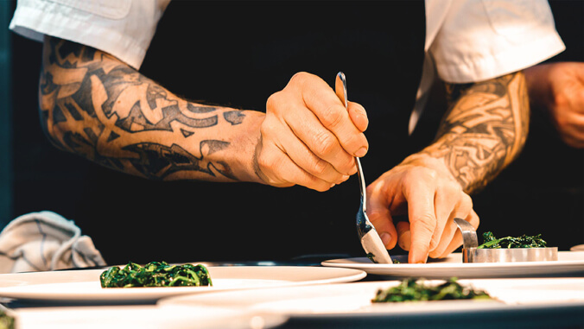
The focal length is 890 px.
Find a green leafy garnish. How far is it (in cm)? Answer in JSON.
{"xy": [428, 292], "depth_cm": 73.2}
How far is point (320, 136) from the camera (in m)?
1.081
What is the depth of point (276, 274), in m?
0.923
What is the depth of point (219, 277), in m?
0.958
